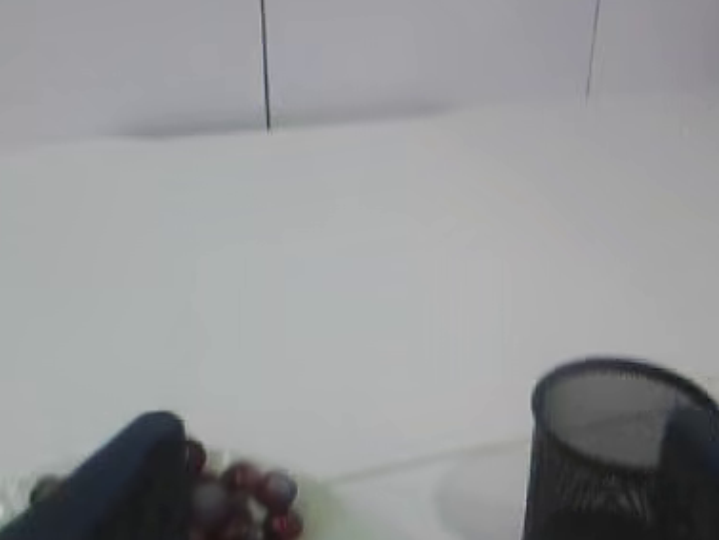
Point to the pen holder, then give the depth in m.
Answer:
(603, 497), 0.398 m

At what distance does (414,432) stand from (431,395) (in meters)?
0.036

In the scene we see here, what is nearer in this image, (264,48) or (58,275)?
(58,275)

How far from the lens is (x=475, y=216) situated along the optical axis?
796 mm

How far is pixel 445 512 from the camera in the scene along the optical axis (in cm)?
49.6

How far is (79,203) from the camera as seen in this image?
0.818m

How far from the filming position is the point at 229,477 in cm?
41.9

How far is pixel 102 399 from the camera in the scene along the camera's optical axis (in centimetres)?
58.1

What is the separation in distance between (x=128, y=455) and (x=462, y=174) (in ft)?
2.568

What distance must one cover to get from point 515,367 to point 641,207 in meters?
0.277

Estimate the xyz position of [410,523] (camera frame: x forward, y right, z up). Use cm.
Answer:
(49.0, 2.7, -13.0)

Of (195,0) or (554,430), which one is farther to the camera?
(195,0)

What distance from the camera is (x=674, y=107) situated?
1.029 metres

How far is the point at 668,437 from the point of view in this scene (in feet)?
0.362

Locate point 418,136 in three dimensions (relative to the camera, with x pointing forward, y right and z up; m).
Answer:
(0.956, 0.061, 0.137)

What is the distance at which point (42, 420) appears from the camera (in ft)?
1.856

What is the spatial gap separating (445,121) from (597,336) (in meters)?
0.418

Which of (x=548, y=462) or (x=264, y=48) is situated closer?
(x=548, y=462)
